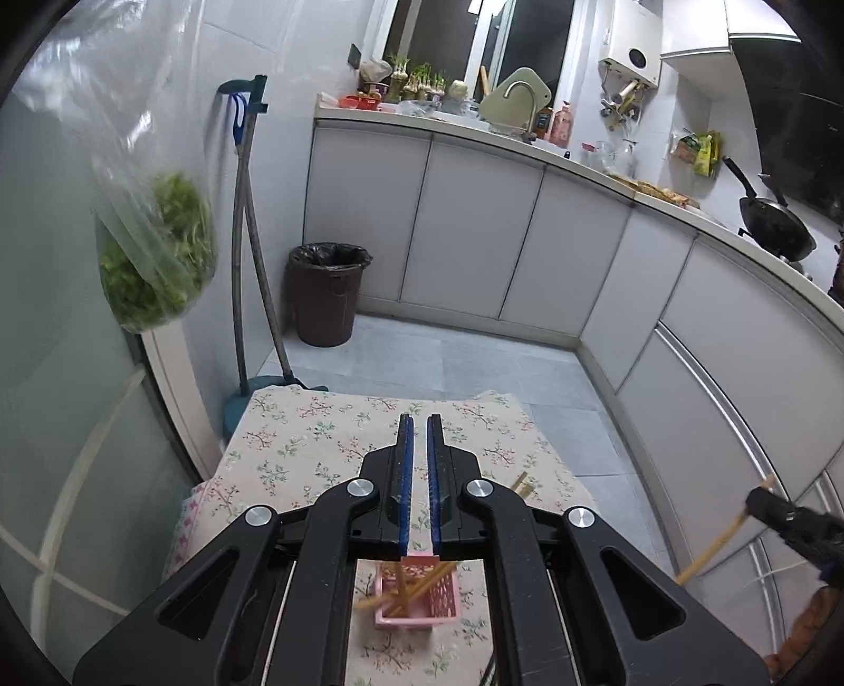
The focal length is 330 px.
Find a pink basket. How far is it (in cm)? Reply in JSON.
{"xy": [438, 606], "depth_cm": 26.8}
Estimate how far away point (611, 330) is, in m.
1.14
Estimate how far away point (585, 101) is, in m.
1.21
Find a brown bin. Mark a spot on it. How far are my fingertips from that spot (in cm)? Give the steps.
Where the fingertips would meet: at (421, 429), depth ≈ 13.1 cm
Brown bin: at (326, 272), depth ≈ 92.7 cm
Ahead = object depth - fingertip depth = 92.7 - 13.1 = 79.6 cm
Right of the fingertips ≈ -28.4 cm
Down from the fingertips ≈ -25.0 cm
Total distance = sqrt(ahead^2 + right^2 + down^2) = sqrt(79.6^2 + (-28.4)^2 + (-25.0)^2) = 88.1 cm
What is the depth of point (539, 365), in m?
1.28
